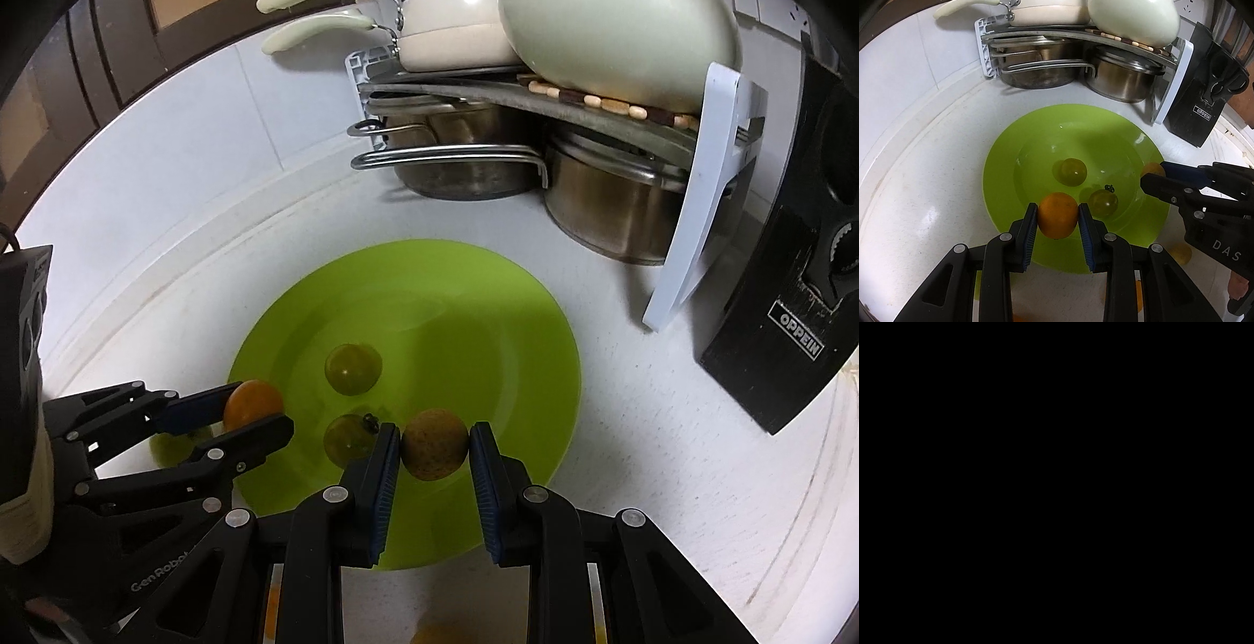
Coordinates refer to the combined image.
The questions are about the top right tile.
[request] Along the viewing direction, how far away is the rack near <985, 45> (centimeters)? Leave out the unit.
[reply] 25.7
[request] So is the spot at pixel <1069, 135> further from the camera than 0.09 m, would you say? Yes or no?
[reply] Yes.
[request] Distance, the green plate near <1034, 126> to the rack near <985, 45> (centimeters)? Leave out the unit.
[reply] 25.1
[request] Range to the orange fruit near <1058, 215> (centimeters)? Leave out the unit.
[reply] 10.1
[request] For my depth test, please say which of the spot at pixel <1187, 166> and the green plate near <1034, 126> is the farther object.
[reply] green plate near <1034, 126>
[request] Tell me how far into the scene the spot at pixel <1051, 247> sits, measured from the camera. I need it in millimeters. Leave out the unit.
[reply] 121
